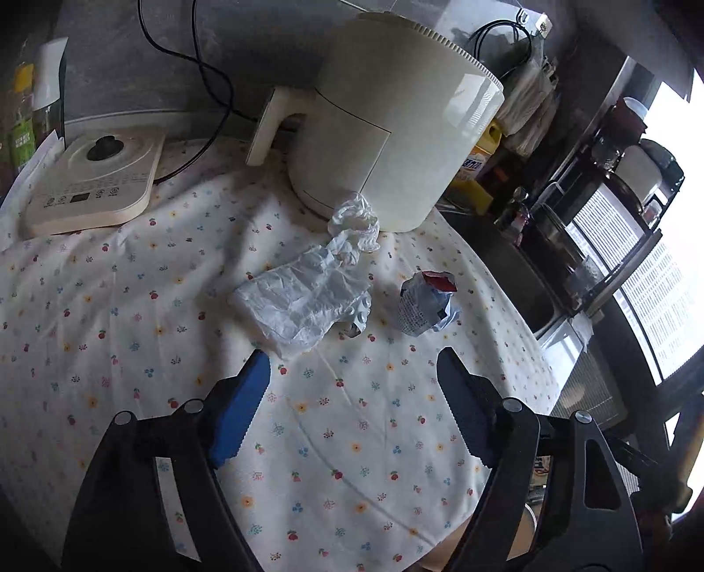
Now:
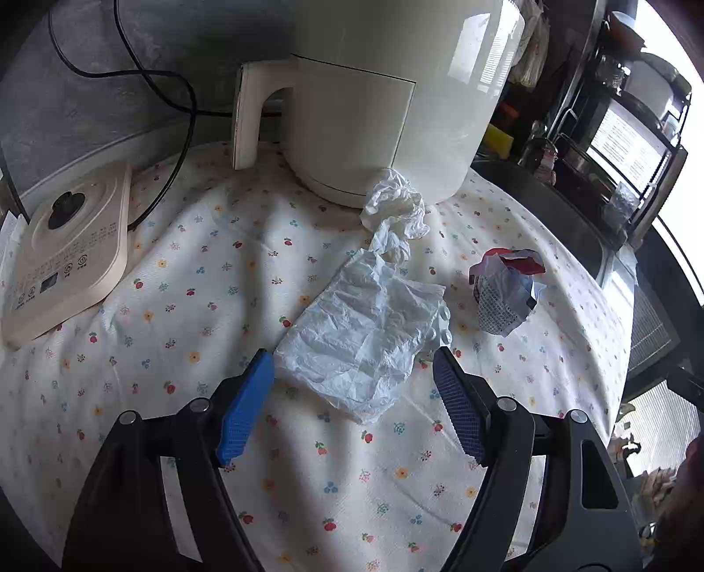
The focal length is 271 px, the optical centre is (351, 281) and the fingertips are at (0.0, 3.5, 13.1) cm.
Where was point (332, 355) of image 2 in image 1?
[273, 301]
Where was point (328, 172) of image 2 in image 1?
[313, 185]
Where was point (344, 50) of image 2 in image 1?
[347, 97]
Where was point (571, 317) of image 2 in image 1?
[491, 347]
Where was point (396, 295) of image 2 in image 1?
[332, 279]
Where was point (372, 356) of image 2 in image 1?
[302, 311]
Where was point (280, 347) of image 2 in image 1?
[241, 287]
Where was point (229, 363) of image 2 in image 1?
[202, 290]
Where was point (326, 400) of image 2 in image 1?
[260, 329]
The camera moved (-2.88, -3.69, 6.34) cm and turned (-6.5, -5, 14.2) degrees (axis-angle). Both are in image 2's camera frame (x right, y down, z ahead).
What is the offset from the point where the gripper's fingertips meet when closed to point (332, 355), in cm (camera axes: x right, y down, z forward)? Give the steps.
Match in image 1: (273, 301)
Lens distortion: small
With the camera's turn undone = (273, 301) rotated by (6.5, 5, -14.2) degrees = (301, 286)
Disparity in y = 286 − 355 = -69 px
Pixels from centre = 286 − 281 = 5 px
Depth = (focal length × move down − pixels from centre × move ahead) ÷ disparity = (271 × (-3.69) − 5 × 6.34) ÷ (-69) = (-999.99 − 31.7) ÷ (-69) = -1031.69 ÷ (-69) = 15.0 cm
Right of the camera = (x − centre x) × depth ÷ focal length = (332 − 351) × 15.0 ÷ 271 = -1.1 cm
Down from the camera = (y − centre y) × depth ÷ focal length = (355 − 281) × 15.0 ÷ 271 = 4.1 cm
From the fingertips = (right, down, depth) − fingertips = (-1.1, 4.1, 15.0) − (0.0, 3.5, 13.1) = (-1.1, 0.6, 1.9) cm
Is that point where the fingertips would close? no
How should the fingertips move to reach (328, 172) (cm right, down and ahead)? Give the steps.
Match in image 1: (313, 185)
Lens distortion: too large to triangulate
Depth ≈ 22.6 cm
Right of the camera ≈ -2.0 cm
Down from the camera ≈ -9.7 cm
From the fingertips = (right, down, depth) − fingertips = (-2.0, -9.7, 22.6) − (0.0, 3.5, 13.1) = (-2.0, -13.2, 9.5) cm
Is that point where the fingertips would close? no
